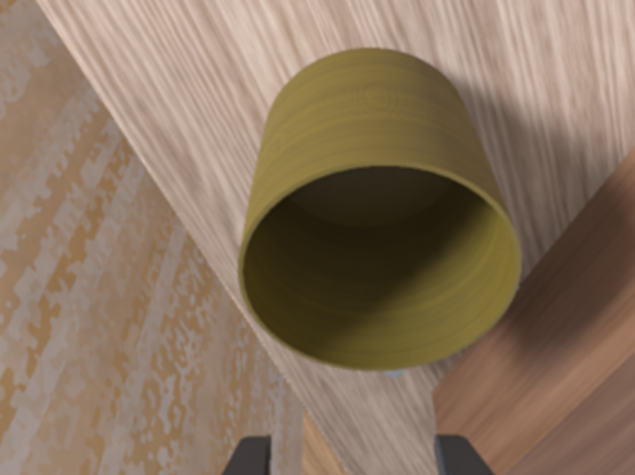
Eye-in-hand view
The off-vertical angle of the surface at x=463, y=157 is 0 deg.
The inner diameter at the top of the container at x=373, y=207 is 3.5 inches.
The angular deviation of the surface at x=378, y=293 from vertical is 1 deg.
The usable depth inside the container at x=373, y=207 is 3.3 inches.
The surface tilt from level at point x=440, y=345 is 89 deg.
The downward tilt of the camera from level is 51 deg.
